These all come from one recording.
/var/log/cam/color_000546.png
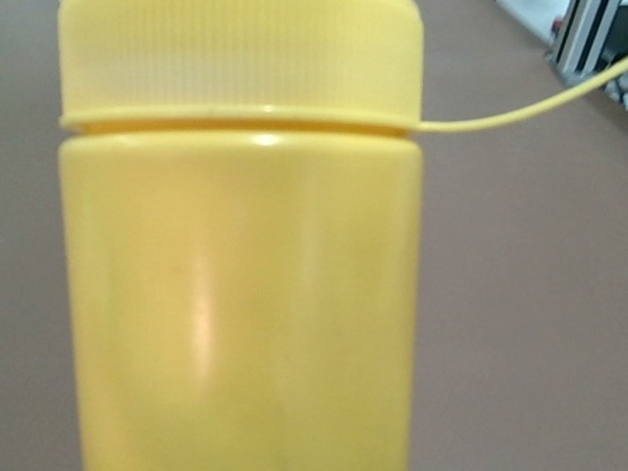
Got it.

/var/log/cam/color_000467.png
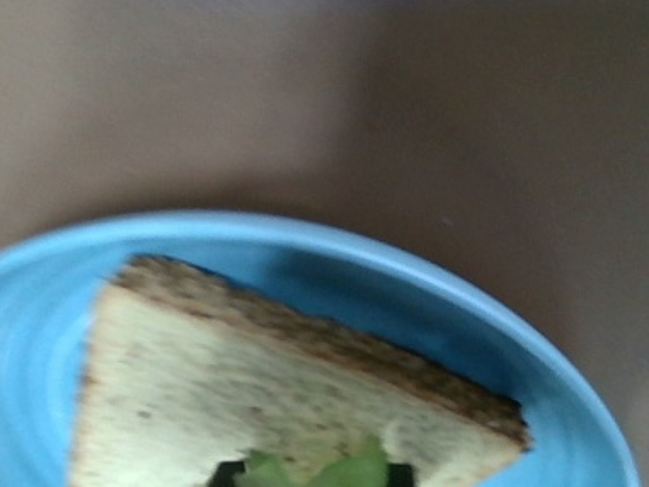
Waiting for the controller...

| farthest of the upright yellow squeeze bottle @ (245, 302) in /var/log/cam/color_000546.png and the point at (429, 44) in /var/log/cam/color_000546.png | The point at (429, 44) in /var/log/cam/color_000546.png. |
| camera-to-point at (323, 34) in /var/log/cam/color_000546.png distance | 75 mm. |
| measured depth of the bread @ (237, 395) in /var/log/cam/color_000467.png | 154 mm. |
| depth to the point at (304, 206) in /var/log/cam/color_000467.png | 150 mm. |
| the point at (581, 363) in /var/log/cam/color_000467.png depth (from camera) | 162 mm. |
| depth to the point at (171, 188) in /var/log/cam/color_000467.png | 154 mm. |
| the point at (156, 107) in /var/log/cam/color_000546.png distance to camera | 74 mm. |
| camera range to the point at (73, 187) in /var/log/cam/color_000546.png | 81 mm. |
